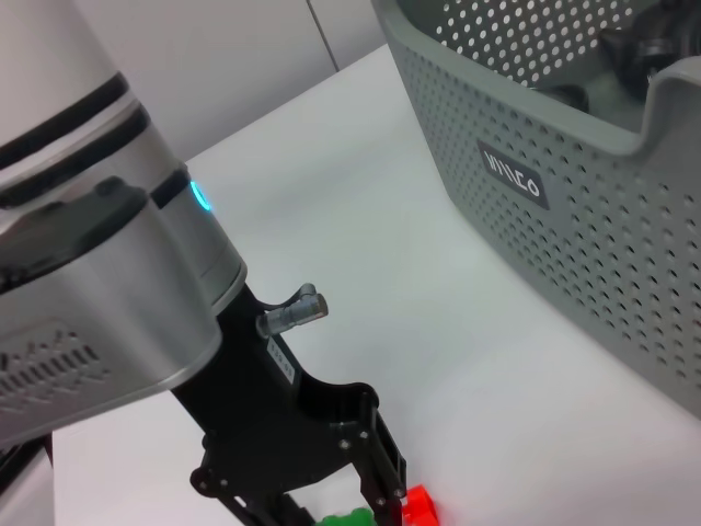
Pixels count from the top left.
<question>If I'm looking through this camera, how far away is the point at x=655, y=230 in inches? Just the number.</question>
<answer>9.3</answer>
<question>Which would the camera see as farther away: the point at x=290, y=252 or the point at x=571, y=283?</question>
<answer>point at x=290, y=252</answer>
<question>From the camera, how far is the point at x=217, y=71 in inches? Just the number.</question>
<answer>27.8</answer>
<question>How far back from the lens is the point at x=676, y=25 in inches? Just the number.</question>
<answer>16.5</answer>
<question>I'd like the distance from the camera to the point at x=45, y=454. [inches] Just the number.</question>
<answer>30.2</answer>
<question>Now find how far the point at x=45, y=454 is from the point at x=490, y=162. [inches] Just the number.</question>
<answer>26.2</answer>
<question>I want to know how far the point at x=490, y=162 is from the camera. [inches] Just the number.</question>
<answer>13.1</answer>
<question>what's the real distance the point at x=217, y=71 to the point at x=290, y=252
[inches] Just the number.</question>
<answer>11.4</answer>
